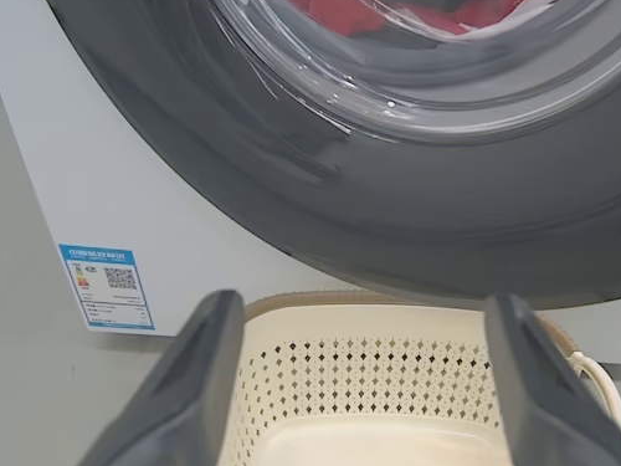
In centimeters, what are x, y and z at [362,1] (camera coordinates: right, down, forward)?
(3.7, -16.0, 42.2)

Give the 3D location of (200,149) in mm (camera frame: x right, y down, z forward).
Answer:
(-68, -52, 396)

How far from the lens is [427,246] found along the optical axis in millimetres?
344

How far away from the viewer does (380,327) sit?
0.50 m

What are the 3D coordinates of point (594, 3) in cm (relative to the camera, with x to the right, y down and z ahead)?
(17.7, -14.4, 36.4)

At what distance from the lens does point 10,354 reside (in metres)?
0.63

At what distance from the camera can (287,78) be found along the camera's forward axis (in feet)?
1.24

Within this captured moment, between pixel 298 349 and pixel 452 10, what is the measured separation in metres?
0.29

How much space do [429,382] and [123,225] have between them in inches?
11.59

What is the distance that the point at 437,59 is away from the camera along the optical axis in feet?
1.35

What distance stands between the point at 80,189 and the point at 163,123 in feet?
0.47

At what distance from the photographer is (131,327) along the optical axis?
60.8cm

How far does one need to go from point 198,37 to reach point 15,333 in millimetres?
423

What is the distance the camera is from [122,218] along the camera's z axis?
517mm

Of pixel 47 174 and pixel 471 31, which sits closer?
pixel 471 31

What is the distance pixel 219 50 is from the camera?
381mm

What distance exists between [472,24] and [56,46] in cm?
28.4

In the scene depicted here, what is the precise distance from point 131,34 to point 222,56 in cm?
5.5

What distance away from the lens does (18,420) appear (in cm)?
56.9
